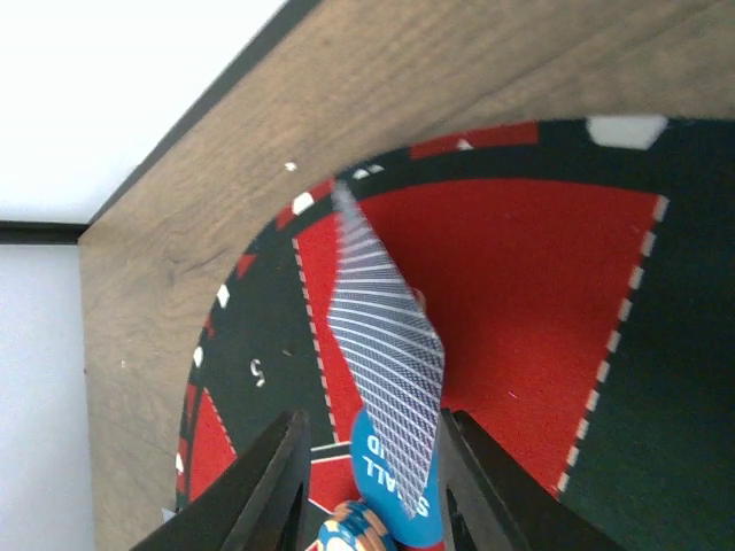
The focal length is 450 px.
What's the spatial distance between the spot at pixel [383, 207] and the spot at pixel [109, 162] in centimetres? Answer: My estimate is 33.0 cm.
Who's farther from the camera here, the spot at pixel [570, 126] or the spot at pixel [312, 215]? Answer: The spot at pixel [312, 215] is the farther one.
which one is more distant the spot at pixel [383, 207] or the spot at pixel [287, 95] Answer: That's the spot at pixel [287, 95].
